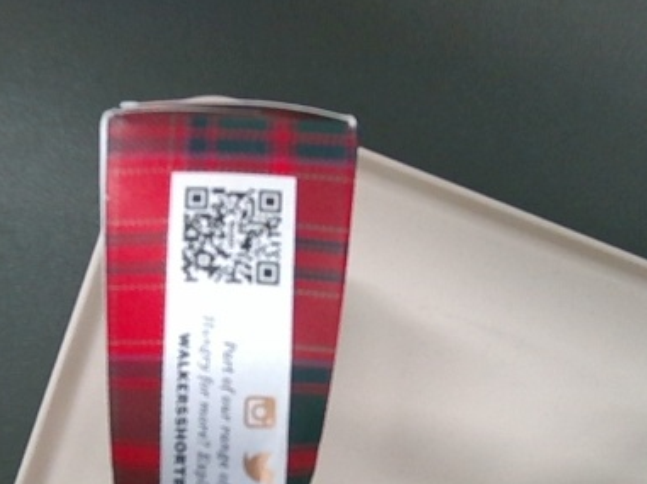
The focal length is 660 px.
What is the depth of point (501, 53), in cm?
27.6
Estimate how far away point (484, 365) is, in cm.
27.9
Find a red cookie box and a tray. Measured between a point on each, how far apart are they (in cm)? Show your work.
Red cookie box: pixel (221, 408), depth ≈ 9.3 cm
Tray: pixel (527, 408), depth ≈ 28.2 cm
Difference across the image ≈ 12.2 cm
Depth difference = 28.2 - 9.3 = 18.9 cm
Straight-line distance = sqrt(difference across the image^2 + depth difference^2) = sqrt(12.2^2 + 18.9^2) = 22.5 cm
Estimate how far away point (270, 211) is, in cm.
9.0
